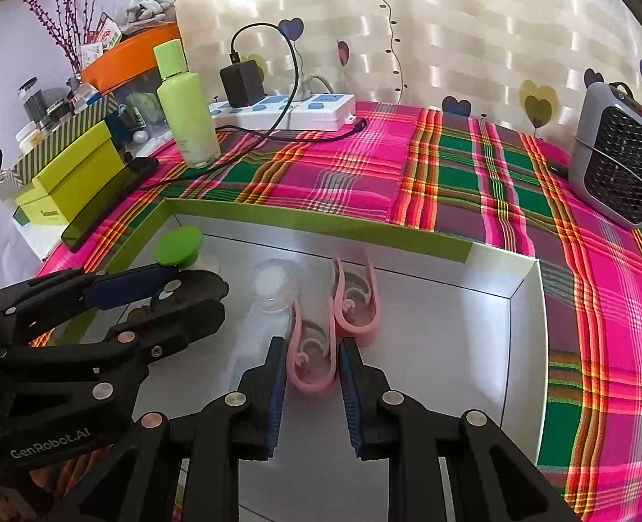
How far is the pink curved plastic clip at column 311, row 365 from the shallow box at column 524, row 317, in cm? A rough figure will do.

They're about 10 centimetres apart.

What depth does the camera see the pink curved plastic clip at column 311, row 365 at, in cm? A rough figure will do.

Looks like 11 centimetres.

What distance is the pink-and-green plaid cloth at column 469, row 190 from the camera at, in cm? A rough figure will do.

The camera is 20 centimetres from the pink-and-green plaid cloth at column 469, row 190.

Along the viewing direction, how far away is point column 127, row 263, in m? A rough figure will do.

I'd estimate 0.16 metres.

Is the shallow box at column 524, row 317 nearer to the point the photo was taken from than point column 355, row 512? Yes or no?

no

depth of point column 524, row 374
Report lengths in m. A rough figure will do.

That's 0.09 metres.

